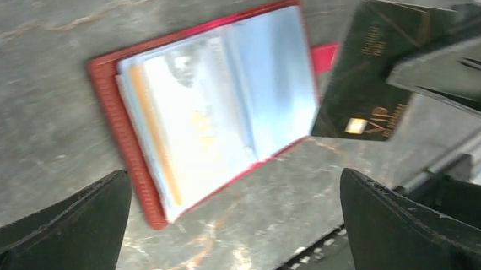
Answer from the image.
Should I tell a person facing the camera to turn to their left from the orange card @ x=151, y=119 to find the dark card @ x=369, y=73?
yes
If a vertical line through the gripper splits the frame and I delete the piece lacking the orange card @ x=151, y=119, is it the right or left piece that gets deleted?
right
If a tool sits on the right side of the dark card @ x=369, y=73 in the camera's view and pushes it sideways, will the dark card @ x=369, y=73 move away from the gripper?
no
